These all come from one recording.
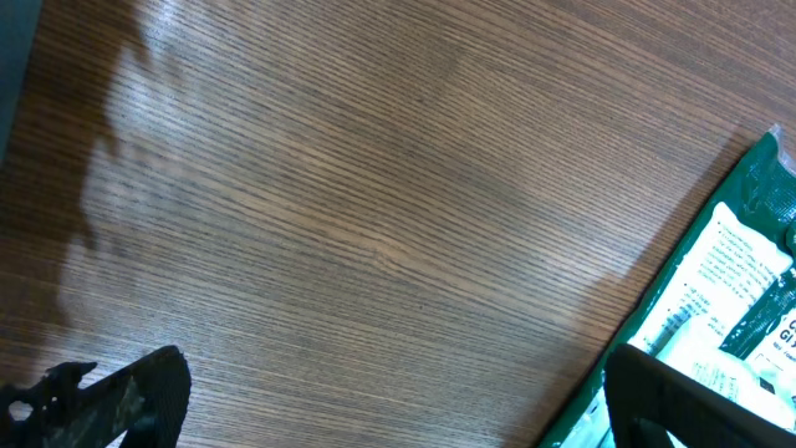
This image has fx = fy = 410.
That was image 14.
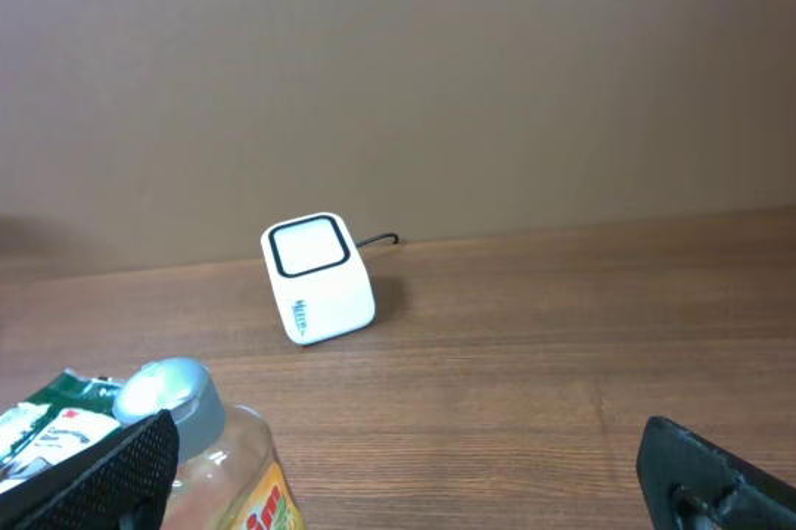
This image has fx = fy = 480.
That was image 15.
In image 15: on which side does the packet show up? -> Left
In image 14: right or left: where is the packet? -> Right
